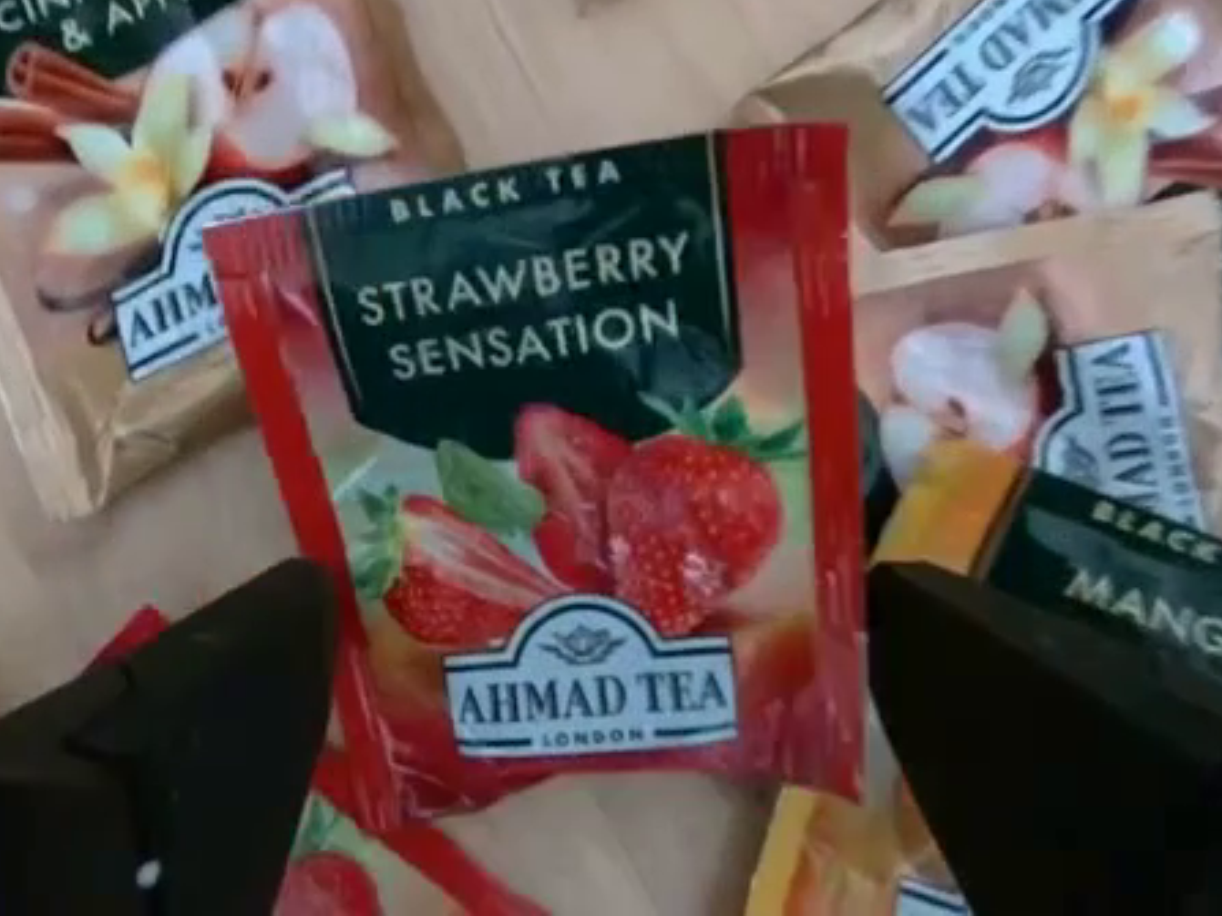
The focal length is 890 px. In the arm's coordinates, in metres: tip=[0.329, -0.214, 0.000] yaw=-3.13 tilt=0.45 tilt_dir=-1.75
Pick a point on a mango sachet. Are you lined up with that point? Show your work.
Mango sachet: at (1165, 602)
Spot straight below the gripper: (597, 580)
Gap right in the image ≈ 0.072 m
Gap up in the image ≈ -0.003 m
Image right, in the arm's axes = (cos(yaw), sin(yaw)) = (cos(-3.13), sin(-3.13)) = (-1.000, -0.012)
Image up, in the arm's axes = (-sin(yaw), cos(yaw)) = (0.012, -1.000)
Move = gap right × image right + gap up × image up = 0.072 × (-1.000, -0.012) + (-0.003) × (0.012, -1.000) = (-0.072, 0.002) m
New position = tip + move = (0.329, -0.214) + (-0.072, 0.002) = (0.257, -0.212) m
Distance to move = √((-0.072)² + 0.002²) = 0.072 m
Lined up (within 0.02 m)? 0.072 ≥ 0.02, so no
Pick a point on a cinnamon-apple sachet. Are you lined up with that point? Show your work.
Cinnamon-apple sachet: at (127, 154)
Spot straight below the gripper: (597, 580)
Gap right in the image ≈ -0.057 m
Gap up in the image ≈ 0.051 m
Image right, in the arm's axes = (cos(yaw), sin(yaw)) = (cos(-3.13), sin(-3.13)) = (-1.000, -0.012)
Image up, in the arm's axes = (-sin(yaw), cos(yaw)) = (0.012, -1.000)
Move = gap right × image right + gap up × image up = -0.057 × (-1.000, -0.012) + 0.051 × (0.012, -1.000) = (0.058, -0.050) m
New position = tip + move = (0.329, -0.214) + (0.058, -0.050) = (0.387, -0.264) m
Distance to move = √(0.058² + (-0.050)²) = 0.077 m
Lined up (within 0.02 m)? 0.077 ≥ 0.02, so no
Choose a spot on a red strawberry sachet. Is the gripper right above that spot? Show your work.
Red strawberry sachet: at (564, 479)
Spot straight below the gripper: (597, 580)
Gap right in the image ≈ -0.007 m
Gap up in the image ≈ 0.012 m
Image right, in the arm's axes = (cos(yaw), sin(yaw)) = (cos(-3.13), sin(-3.13)) = (-1.000, -0.012)
Image up, in the arm's axes = (-sin(yaw), cos(yaw)) = (0.012, -1.000)
Move = gap right × image right + gap up × image up = -0.007 × (-1.000, -0.012) + 0.012 × (0.012, -1.000) = (0.007, -0.012) m
New position = tip + move = (0.329, -0.214) + (0.007, -0.012) = (0.336, -0.226) m
Distance to move = √(0.007² + (-0.012)²) = 0.014 m
Lined up (within 0.02 m)? 0.014 < 0.02, so yes
